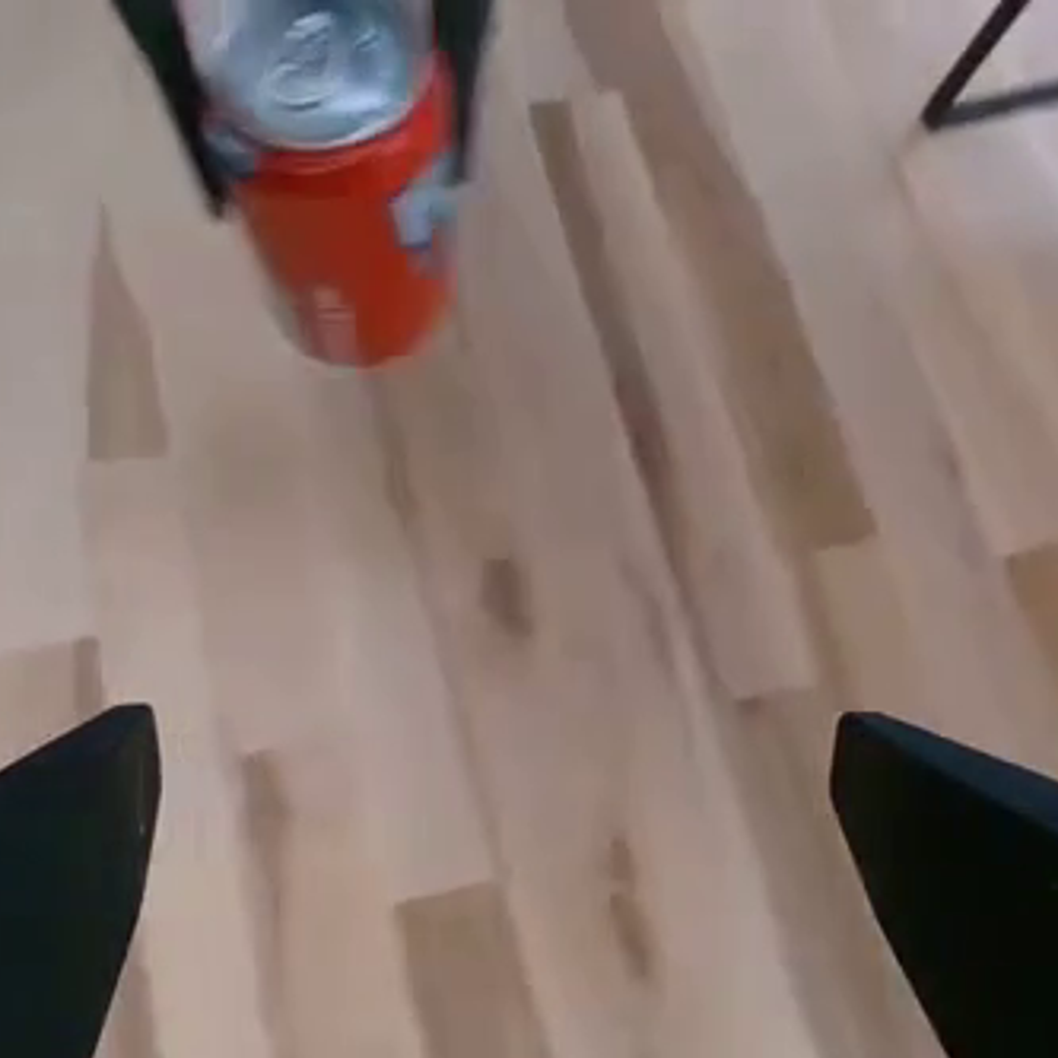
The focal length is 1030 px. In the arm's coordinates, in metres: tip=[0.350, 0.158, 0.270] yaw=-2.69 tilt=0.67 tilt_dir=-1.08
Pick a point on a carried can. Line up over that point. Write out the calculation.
Carried can: pixel (341, 192)
Spot straight below the gripper: (472, 853)
Gap right in the image ≈ -0.034 m
Gap up in the image ≈ 0.151 m
Image right, in the arm's axes = (cos(yaw), sin(yaw)) = (cos(-2.69), sin(-2.69)) = (-0.900, -0.436)
Image up, in the arm's axes = (-sin(yaw), cos(yaw)) = (0.436, -0.900)
Move = gap right × image right + gap up × image up = -0.034 × (-0.900, -0.436) + 0.151 × (0.436, -0.900) = (0.096, -0.121) m
Target = tip + move = (0.350, 0.158) + (0.096, -0.121) = (0.446, 0.037) m
Distance to move = √(0.096² + (-0.121)²) = 0.154 m
Lined up already (within 0.02 m)? 0.154 ≥ 0.02, so no
